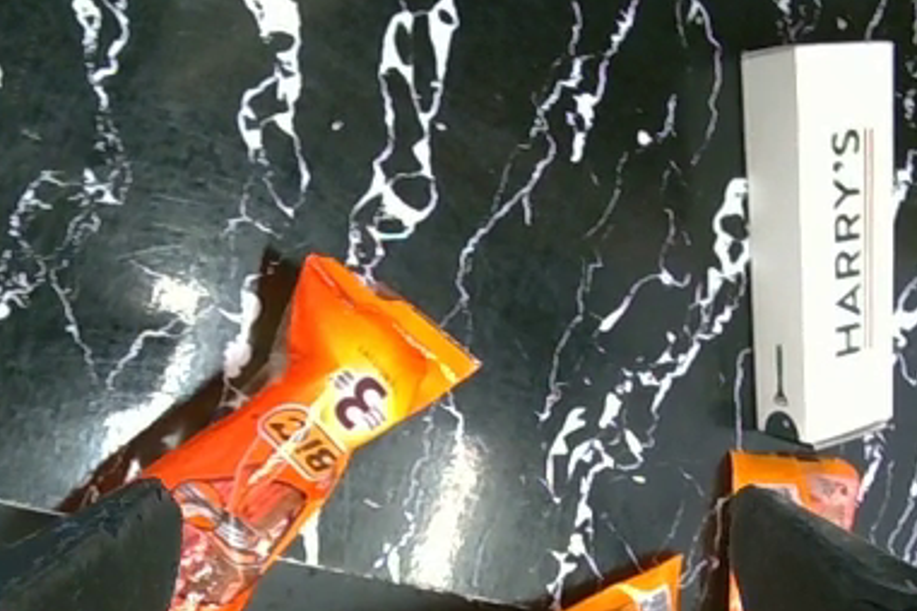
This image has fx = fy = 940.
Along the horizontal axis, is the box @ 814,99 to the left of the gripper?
no
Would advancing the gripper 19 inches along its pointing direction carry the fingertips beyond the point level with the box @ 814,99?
yes
